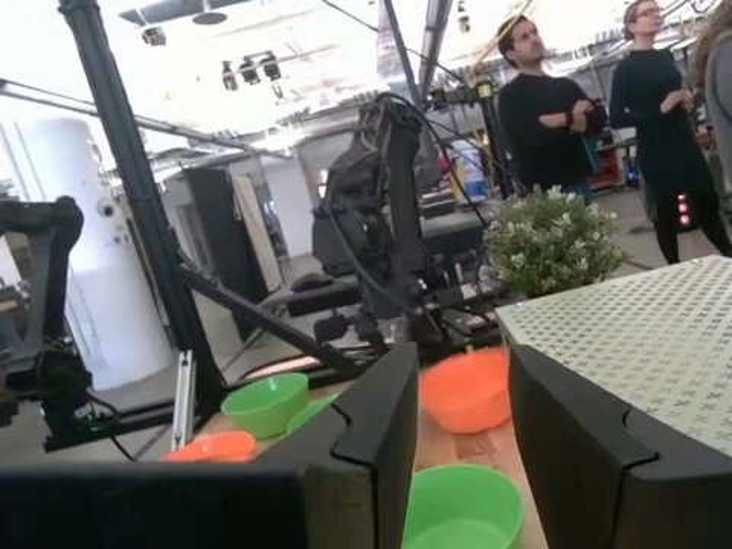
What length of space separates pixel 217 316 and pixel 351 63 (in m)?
4.049

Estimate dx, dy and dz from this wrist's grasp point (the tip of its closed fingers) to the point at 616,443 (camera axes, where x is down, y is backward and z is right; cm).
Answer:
(0.3, 4.6, 1.1)

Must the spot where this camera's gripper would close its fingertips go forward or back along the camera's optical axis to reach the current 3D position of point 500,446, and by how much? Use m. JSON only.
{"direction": "forward", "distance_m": 0.355}

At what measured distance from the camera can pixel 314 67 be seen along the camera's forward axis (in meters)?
4.433

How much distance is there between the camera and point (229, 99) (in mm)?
4465

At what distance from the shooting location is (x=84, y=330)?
3.782 meters

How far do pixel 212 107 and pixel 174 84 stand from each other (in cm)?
35.4

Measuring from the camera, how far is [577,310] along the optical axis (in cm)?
38.1

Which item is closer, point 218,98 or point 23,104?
point 23,104

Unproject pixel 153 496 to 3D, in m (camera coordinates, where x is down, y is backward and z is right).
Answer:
(0.016, -0.038, -0.016)

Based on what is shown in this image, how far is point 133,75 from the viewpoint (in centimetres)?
434.2

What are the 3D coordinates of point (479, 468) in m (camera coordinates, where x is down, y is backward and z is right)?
(0.148, -0.369, 0.087)

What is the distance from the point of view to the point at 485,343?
73.6 cm

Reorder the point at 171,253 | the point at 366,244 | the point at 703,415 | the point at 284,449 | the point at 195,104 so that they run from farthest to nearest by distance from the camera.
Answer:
the point at 195,104 → the point at 171,253 → the point at 366,244 → the point at 703,415 → the point at 284,449

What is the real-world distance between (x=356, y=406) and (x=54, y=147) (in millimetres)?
4340

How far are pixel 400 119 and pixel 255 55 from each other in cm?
420.2

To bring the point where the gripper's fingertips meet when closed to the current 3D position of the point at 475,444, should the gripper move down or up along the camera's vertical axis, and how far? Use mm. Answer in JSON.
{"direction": "down", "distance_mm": 148}

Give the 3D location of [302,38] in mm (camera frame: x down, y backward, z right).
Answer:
(-2051, -4386, -539)

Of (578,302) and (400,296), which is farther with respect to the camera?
(400,296)

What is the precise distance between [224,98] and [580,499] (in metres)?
4.829

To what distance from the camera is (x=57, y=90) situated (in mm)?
3818

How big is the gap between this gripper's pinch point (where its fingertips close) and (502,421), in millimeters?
438

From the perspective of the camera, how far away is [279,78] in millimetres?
4449

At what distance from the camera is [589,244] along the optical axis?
62.9 cm

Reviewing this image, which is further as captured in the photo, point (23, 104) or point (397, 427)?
point (23, 104)

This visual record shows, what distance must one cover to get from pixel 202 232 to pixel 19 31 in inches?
68.04

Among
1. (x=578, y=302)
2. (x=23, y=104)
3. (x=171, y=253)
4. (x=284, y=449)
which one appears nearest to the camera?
(x=284, y=449)
